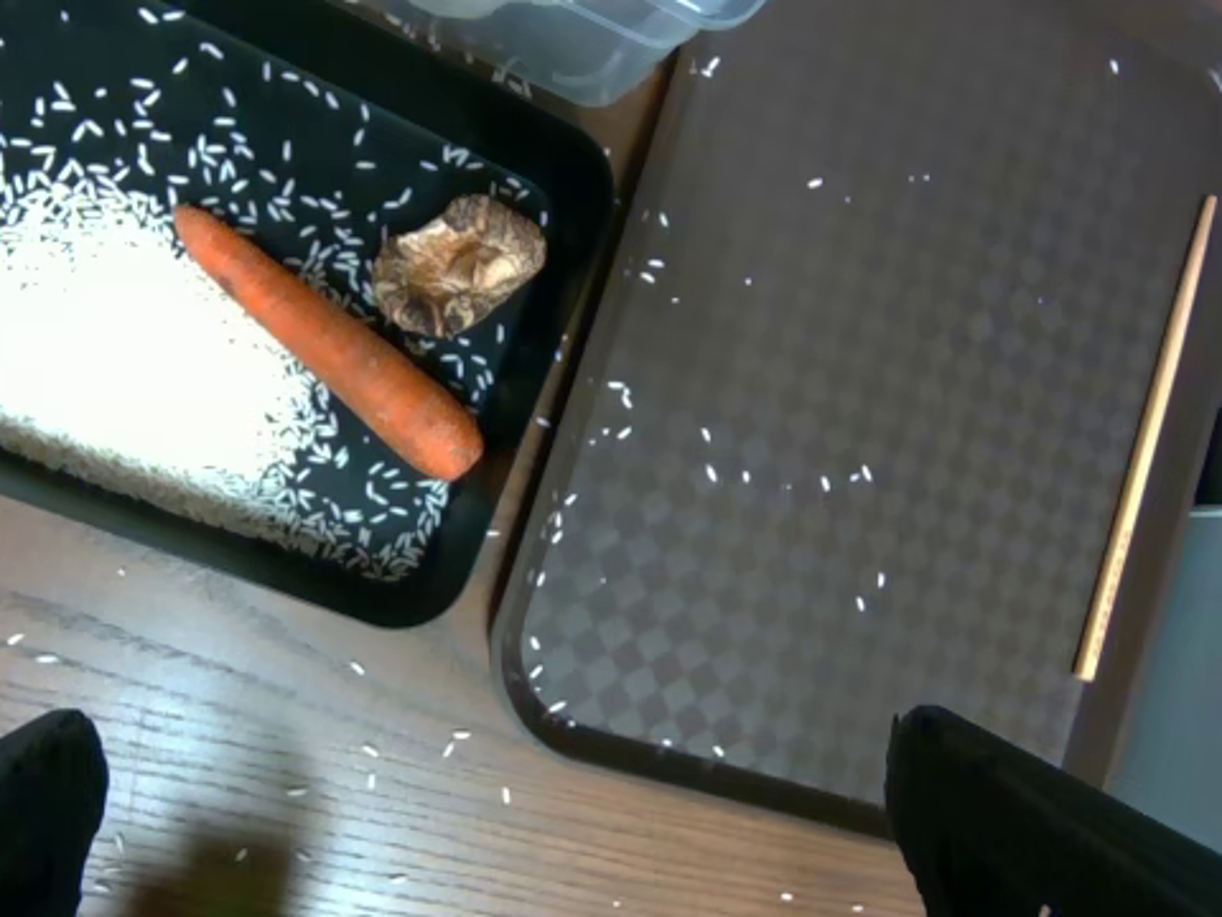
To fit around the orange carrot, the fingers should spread 22 millimeters.
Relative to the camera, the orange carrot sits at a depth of 289 millimeters.
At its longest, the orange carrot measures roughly 132 millimeters.
